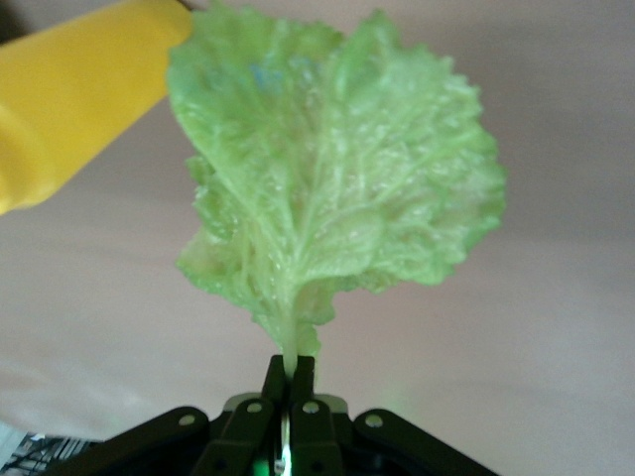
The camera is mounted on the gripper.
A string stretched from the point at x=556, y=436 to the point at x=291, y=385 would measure 459 millimetres.
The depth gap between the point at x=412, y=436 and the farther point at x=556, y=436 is 345 millimetres.
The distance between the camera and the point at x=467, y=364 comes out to 387 millimetres.
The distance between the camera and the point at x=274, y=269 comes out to 142 millimetres.
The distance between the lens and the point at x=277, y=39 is 114 millimetres.
